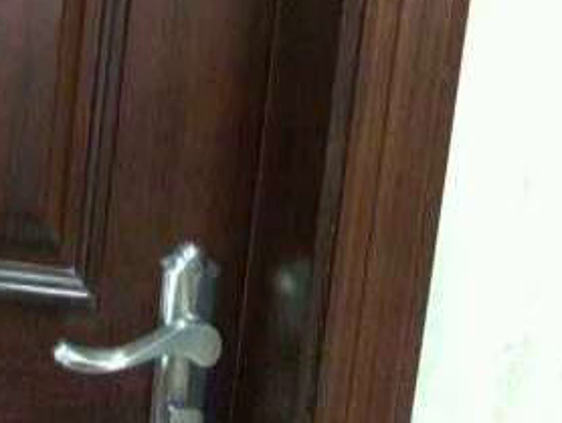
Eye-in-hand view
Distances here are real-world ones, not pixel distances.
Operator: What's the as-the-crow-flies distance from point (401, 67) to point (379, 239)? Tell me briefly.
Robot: The Euclidean distance from point (401, 67) to point (379, 239) measures 83 millimeters.
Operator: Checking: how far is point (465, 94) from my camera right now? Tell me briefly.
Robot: The photo places point (465, 94) at a depth of 478 millimeters.
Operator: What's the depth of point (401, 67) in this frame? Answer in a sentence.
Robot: The estimated depth of point (401, 67) from the camera is 443 millimeters.
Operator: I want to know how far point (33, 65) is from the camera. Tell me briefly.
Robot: Point (33, 65) appears at a camera distance of 436 millimeters.
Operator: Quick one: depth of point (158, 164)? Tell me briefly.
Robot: In camera coordinates, point (158, 164) has a depth of 481 millimeters.
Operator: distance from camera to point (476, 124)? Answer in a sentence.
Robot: The distance from the camera to point (476, 124) comes out to 483 millimeters.
